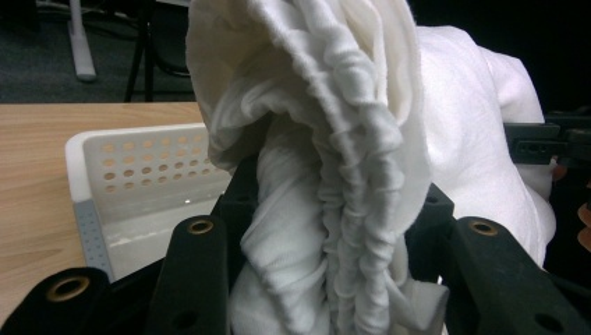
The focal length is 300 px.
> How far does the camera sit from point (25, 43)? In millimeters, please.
about 1340 mm
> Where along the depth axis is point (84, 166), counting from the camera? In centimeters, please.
about 20.6 cm
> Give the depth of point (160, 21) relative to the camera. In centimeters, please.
about 90.1 cm
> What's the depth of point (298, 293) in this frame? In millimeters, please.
about 68 mm
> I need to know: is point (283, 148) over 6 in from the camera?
no
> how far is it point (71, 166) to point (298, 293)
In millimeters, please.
about 204 mm
